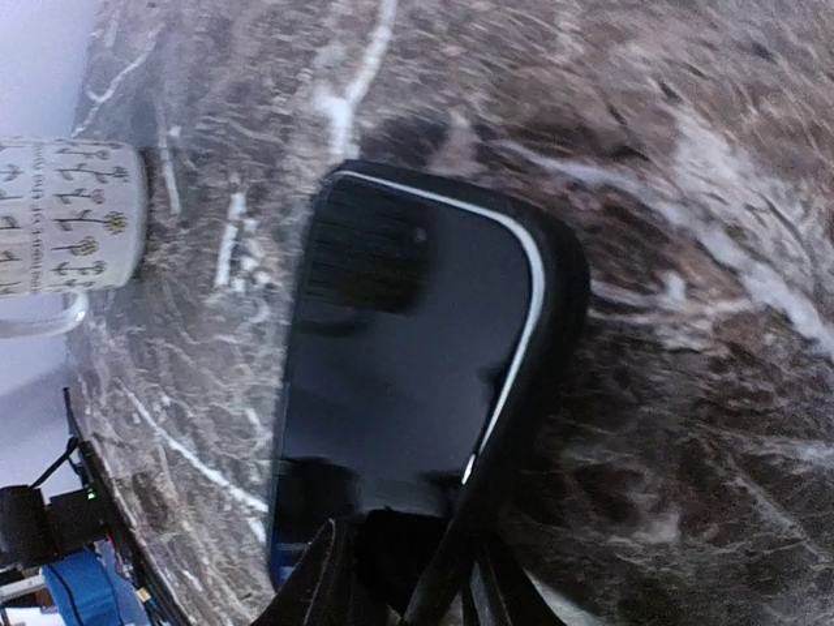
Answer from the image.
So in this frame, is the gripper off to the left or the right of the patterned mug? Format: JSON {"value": "right"}
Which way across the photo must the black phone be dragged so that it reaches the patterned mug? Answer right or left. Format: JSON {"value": "left"}
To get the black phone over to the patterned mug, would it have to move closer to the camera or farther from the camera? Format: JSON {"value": "farther"}
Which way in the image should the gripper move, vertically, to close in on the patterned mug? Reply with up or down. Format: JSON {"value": "up"}
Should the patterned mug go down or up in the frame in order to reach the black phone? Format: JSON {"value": "down"}
